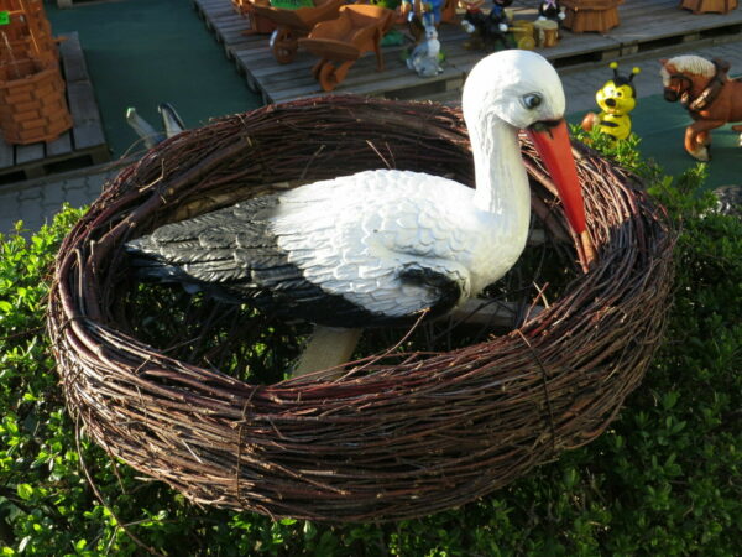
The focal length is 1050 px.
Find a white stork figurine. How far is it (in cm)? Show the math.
Location: (382, 224)
Endpoints: (145, 276), (568, 146)
Apparent size = √((568 - 145)² + (276 - 146)²) = 443 px
True size ≈ 66.9 cm
Depth = focal length × true size / apparent size = 1050 × 66.9 / 443 = 158.6 cm
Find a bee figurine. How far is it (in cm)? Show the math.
Location: (614, 105)
Endpoints: (604, 133), (633, 68)
Apparent size = √((633 - 604)² + (133 - 68)²) = 71 px
True size ≈ 19.7 cm
Depth = focal length × true size / apparent size = 1050 × 19.7 / 71 = 291.3 cm
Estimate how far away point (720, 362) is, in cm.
163.9
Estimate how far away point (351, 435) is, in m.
1.32
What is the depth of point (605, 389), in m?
1.42
